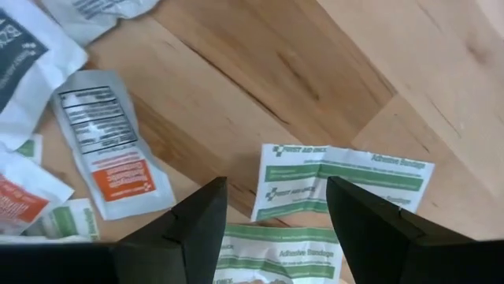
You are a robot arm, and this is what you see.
To grasp the green-and-white strip at (x=354, y=171), the jaws have to slide right.
In the pointing direction, the distance still to close between the jaws and the green-and-white strip at (x=354, y=171) is 1.3 centimeters.
